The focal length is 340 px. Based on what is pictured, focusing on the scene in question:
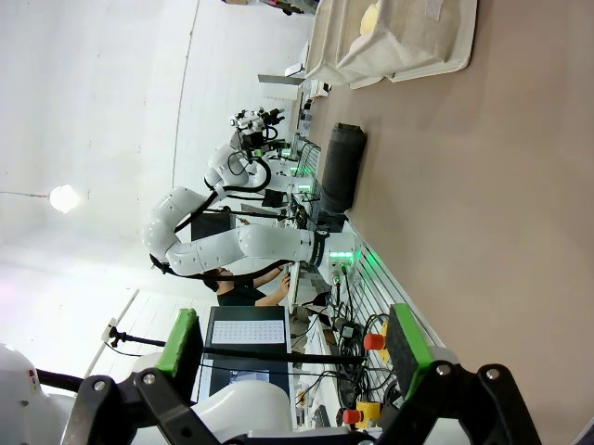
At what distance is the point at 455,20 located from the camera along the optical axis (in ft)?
1.11

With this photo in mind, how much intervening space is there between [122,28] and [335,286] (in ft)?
14.79

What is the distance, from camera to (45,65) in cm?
335.3

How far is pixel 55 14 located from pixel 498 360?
18.187ft

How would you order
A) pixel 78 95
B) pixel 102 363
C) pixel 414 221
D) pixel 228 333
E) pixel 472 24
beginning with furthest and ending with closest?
pixel 78 95, pixel 102 363, pixel 228 333, pixel 414 221, pixel 472 24

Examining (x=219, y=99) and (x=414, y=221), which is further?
(x=219, y=99)

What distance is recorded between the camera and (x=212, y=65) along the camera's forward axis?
409.6 centimetres

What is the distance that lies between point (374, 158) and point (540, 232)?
1.537ft

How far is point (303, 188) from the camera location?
2.16 metres

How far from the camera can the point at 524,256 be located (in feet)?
0.81

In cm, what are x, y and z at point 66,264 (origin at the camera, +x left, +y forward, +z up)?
(317.5, 385.5, -49.1)

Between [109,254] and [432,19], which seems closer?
[432,19]

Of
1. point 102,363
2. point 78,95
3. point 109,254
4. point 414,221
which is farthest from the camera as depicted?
point 109,254

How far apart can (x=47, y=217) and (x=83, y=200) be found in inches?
28.25

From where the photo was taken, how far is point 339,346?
105.9cm

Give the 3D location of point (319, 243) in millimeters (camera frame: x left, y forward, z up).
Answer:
(-74, 1128, -48)

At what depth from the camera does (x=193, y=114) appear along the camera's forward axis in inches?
168.25

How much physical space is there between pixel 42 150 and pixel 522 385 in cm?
540.7

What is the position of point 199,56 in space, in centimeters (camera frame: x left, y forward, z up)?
(133.2, 401.6, 233.8)

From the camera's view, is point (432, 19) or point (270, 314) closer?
point (432, 19)

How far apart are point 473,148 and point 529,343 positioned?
21.9 cm

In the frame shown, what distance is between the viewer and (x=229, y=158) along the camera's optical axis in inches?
47.03

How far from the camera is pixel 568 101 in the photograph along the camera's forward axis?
19.7 cm
